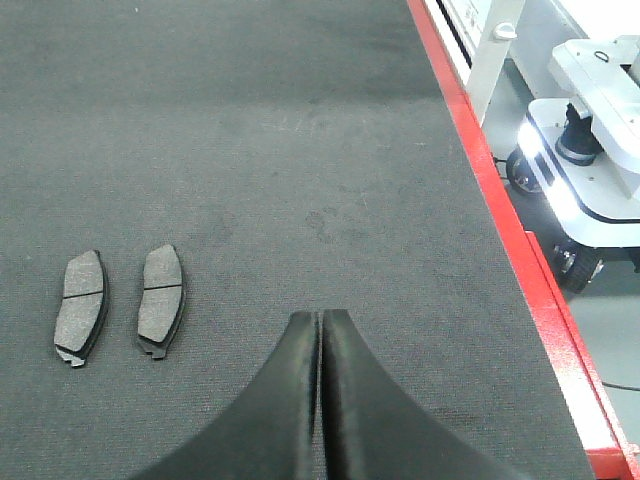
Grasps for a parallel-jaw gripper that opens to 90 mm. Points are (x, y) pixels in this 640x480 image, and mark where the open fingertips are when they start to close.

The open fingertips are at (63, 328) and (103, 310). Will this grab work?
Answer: No

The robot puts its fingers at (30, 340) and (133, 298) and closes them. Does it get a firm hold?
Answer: Yes

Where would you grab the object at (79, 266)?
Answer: [[51, 307], [121, 296]]

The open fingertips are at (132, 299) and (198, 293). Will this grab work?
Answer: Yes

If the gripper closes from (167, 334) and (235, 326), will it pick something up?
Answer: No

